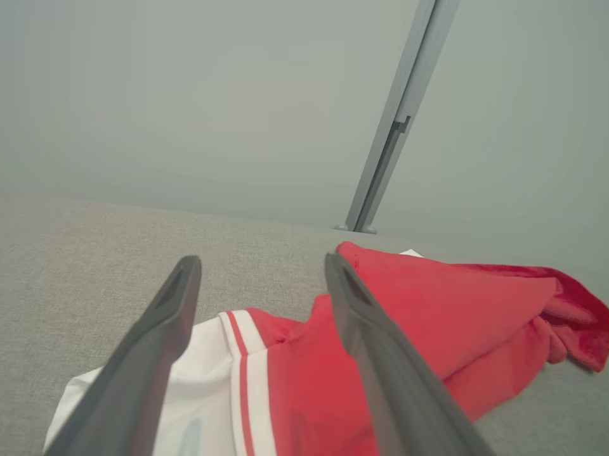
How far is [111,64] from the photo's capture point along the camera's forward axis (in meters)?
0.513

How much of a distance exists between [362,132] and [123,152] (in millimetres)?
485

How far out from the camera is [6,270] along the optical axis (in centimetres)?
22.5

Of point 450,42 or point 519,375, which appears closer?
point 519,375

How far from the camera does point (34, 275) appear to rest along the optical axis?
22.7cm

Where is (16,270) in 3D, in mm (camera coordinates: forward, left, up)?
(228, 241, -35)

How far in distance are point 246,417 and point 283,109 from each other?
0.571 meters

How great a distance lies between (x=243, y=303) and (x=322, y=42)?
1.680 ft

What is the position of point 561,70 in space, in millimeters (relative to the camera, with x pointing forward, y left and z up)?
(677, -518, 319)

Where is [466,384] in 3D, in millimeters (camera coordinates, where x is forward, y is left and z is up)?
(206, -105, -102)

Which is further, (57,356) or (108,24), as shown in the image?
(108,24)

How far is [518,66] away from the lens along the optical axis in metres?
0.661

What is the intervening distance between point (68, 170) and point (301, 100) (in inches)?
19.19

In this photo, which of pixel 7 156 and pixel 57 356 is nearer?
pixel 57 356

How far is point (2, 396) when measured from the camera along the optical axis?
14.6cm

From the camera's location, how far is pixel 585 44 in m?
0.658

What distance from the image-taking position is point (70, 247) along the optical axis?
0.884 ft

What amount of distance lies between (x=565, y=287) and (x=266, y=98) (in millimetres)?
523

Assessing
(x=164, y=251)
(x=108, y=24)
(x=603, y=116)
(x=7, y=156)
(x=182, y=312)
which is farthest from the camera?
(x=603, y=116)

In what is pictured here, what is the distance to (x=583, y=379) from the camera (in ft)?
0.898

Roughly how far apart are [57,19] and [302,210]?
1.859 ft

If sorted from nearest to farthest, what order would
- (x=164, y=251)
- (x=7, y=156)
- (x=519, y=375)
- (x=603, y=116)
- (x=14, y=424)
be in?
(x=14, y=424) < (x=519, y=375) < (x=164, y=251) < (x=7, y=156) < (x=603, y=116)

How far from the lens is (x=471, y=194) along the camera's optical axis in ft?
2.582
